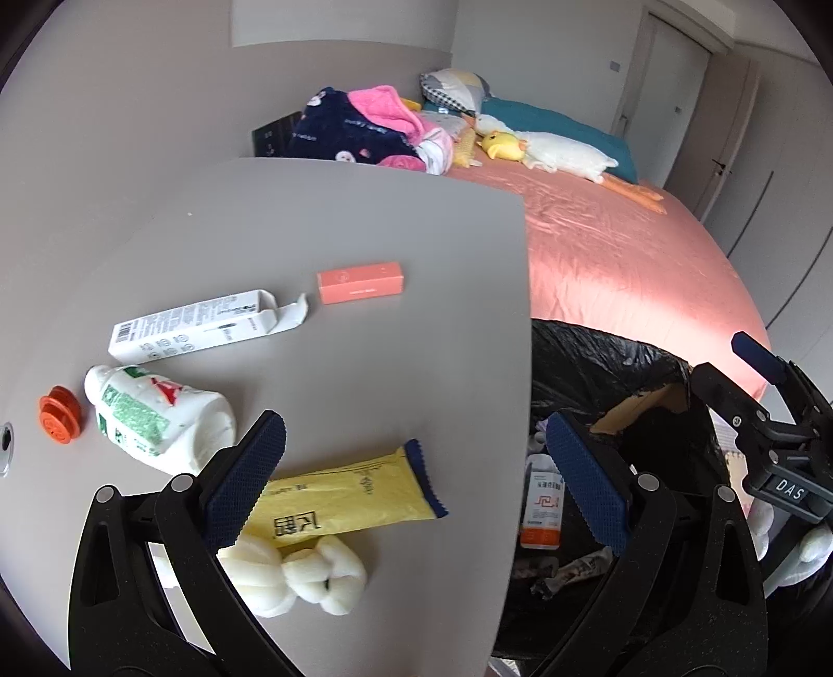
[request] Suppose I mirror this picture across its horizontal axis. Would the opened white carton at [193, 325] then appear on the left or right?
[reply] Left
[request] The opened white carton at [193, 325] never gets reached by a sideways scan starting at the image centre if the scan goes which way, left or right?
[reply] Right
